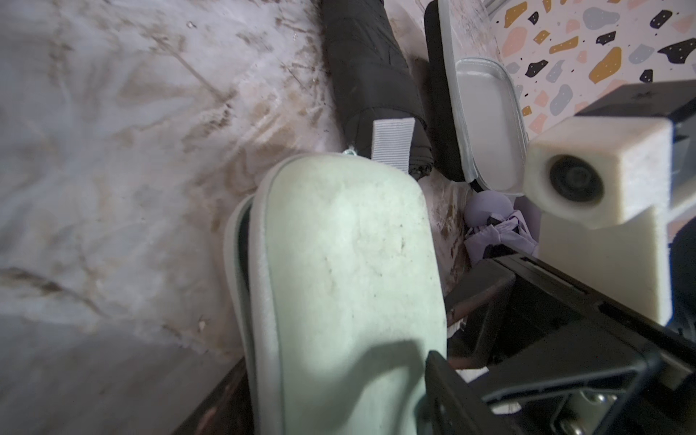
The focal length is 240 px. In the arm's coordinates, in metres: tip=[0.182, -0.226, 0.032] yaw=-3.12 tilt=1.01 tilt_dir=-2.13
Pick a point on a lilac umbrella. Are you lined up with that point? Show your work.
Lilac umbrella: at (489, 221)
Where the gripper would land if lowered vertically: (308, 356)
Error right in the image ≈ 0.167 m
Error up in the image ≈ 0.090 m
Image right, in the arm's axes = (cos(yaw), sin(yaw)) = (cos(-3.12), sin(-3.12)) = (-1.000, -0.022)
Image up, in the arm's axes = (-sin(yaw), cos(yaw)) = (0.022, -1.000)
Move = error right · image right + error up · image up = 0.167 · (-1.000, -0.022) + 0.090 · (0.022, -1.000) = (-0.165, -0.094) m
Goal = tip + move = (0.182, -0.226) + (-0.165, -0.094) = (0.017, -0.320) m
Distance to move = √((-0.165)² + (-0.094)²) = 0.190 m
Lined up (within 0.02 m)? 0.190 ≥ 0.02, so no
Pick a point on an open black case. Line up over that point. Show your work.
Open black case: at (485, 124)
Where the gripper would land if lowered vertically: (308, 356)
Error right in the image ≈ 0.235 m
Error up in the image ≈ 0.229 m
Image right, in the arm's axes = (cos(yaw), sin(yaw)) = (cos(-3.12), sin(-3.12)) = (-1.000, -0.022)
Image up, in the arm's axes = (-sin(yaw), cos(yaw)) = (0.022, -1.000)
Move = error right · image right + error up · image up = 0.235 · (-1.000, -0.022) + 0.229 · (0.022, -1.000) = (-0.230, -0.234) m
Goal = tip + move = (0.182, -0.226) + (-0.230, -0.234) = (-0.048, -0.460) m
Distance to move = √((-0.230)² + (-0.234)²) = 0.328 m
Lined up before moving (within 0.02 m)? 0.328 ≥ 0.02, so no
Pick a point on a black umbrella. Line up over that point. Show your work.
Black umbrella: at (368, 75)
Where the gripper would land if lowered vertically: (308, 356)
Error right in the image ≈ 0.014 m
Error up in the image ≈ 0.141 m
Image right, in the arm's axes = (cos(yaw), sin(yaw)) = (cos(-3.12), sin(-3.12)) = (-1.000, -0.022)
Image up, in the arm's axes = (-sin(yaw), cos(yaw)) = (0.022, -1.000)
Move = error right · image right + error up · image up = 0.014 · (-1.000, -0.022) + 0.141 · (0.022, -1.000) = (-0.011, -0.141) m
Goal = tip + move = (0.182, -0.226) + (-0.011, -0.141) = (0.171, -0.367) m
Distance to move = √((-0.011)² + (-0.141)²) = 0.141 m
Lined up before moving (within 0.02 m)? 0.141 ≥ 0.02, so no
